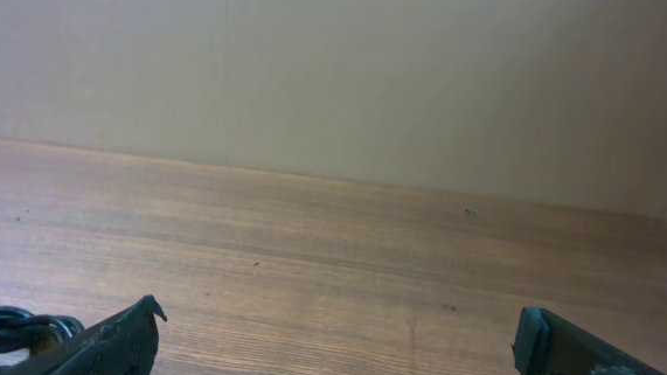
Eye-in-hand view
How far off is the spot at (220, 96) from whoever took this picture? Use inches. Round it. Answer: 24
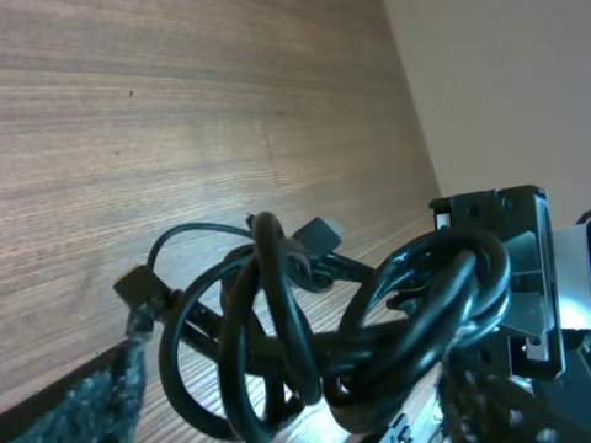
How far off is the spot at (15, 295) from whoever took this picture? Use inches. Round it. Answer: 11
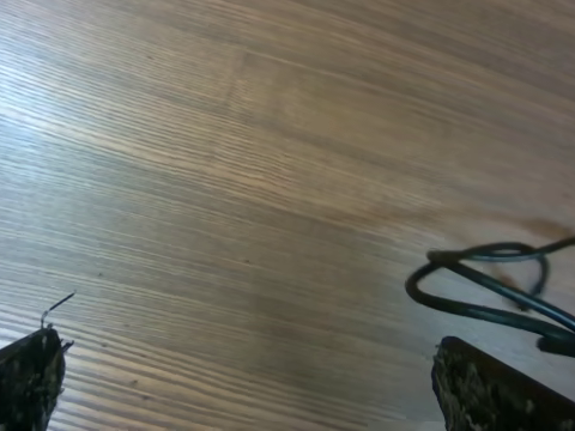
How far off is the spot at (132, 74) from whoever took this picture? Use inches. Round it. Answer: 10
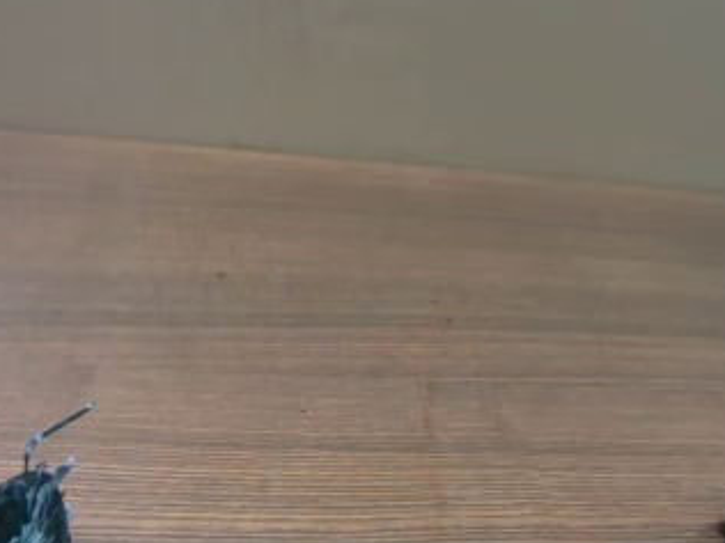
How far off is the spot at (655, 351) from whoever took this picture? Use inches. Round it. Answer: 17
